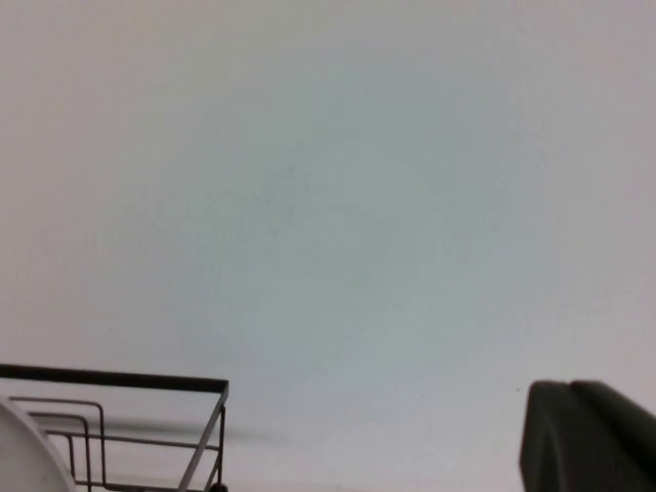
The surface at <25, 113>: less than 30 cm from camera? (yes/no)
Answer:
no
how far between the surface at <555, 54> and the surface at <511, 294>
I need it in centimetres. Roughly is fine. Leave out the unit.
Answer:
19
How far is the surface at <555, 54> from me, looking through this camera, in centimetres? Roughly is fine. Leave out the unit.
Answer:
45
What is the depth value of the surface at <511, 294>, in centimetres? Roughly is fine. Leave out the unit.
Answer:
52
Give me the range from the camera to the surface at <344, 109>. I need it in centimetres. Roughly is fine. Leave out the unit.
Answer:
47
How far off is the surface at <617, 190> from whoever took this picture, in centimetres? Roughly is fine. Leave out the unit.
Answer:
48
